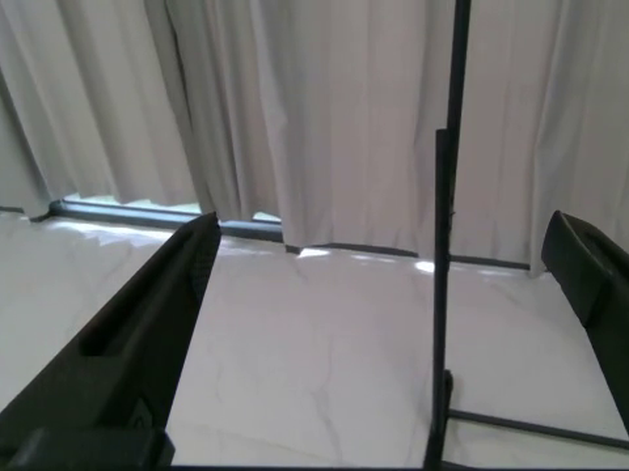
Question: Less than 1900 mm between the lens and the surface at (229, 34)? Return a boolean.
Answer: true

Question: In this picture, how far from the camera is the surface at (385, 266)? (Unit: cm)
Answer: 162.9

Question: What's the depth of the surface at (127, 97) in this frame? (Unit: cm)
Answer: 184.4

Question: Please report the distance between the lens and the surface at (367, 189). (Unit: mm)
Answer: 1621

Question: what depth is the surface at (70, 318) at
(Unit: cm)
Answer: 152.2

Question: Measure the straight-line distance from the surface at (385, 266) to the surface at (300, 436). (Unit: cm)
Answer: 76.6

